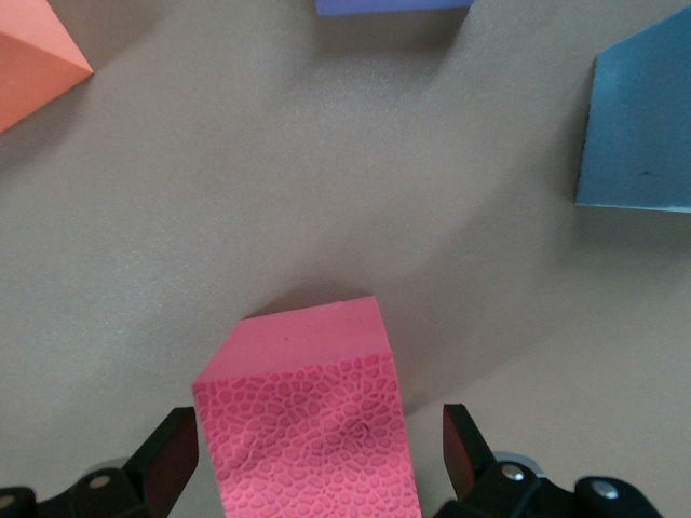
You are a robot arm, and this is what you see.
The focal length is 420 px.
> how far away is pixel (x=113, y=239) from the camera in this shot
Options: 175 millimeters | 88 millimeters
175 millimeters
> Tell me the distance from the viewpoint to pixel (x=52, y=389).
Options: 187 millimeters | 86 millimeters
187 millimeters
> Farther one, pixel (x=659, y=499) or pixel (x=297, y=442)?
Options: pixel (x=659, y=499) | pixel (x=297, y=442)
pixel (x=659, y=499)
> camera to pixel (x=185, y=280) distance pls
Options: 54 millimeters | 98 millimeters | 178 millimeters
178 millimeters
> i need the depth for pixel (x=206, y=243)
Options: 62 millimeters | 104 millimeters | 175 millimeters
175 millimeters
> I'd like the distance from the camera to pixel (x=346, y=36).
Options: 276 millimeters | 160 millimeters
160 millimeters
